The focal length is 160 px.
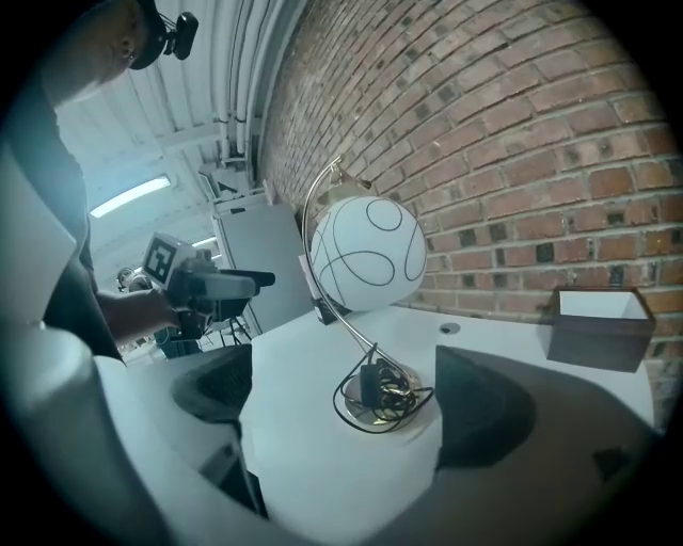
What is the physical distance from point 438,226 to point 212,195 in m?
3.023

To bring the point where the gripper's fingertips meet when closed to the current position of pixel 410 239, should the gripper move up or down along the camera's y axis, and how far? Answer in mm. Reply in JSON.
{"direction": "up", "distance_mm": 81}

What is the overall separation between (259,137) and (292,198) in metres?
1.140

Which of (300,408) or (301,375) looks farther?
(301,375)

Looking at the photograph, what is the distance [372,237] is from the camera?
0.127 meters

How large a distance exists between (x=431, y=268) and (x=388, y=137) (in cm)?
42.9

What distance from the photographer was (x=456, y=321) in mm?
396

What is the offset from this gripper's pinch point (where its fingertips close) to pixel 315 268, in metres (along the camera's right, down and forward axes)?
(-0.020, -0.056, 0.059)

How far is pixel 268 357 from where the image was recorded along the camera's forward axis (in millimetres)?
556

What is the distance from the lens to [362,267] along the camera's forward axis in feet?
0.427

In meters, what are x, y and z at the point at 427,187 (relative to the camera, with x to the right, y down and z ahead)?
(0.236, -0.230, 0.378)

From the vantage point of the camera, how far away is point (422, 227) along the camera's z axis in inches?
17.36

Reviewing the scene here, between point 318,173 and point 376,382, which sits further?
point 318,173

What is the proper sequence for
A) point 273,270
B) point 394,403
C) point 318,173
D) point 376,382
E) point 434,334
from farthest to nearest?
point 273,270 → point 318,173 → point 434,334 → point 394,403 → point 376,382

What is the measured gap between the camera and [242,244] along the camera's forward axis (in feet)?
3.036

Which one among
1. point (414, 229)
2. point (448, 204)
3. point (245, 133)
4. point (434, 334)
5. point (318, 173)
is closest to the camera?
point (414, 229)

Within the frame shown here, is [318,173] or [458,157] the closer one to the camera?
[458,157]

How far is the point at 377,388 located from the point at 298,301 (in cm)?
96.6

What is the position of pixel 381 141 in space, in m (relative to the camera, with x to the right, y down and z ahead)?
(0.131, -0.418, 0.426)

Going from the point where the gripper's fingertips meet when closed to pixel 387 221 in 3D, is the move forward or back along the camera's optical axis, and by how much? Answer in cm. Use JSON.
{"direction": "forward", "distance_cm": 2.5}

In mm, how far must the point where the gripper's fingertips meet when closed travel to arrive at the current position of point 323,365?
395

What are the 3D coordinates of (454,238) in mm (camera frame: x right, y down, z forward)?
(300, -87, 371)

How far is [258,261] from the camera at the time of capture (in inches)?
38.27

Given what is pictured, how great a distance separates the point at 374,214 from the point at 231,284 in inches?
7.00

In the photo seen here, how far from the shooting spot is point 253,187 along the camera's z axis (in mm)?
2183

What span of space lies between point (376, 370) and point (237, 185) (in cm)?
281.9

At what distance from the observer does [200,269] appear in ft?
0.654
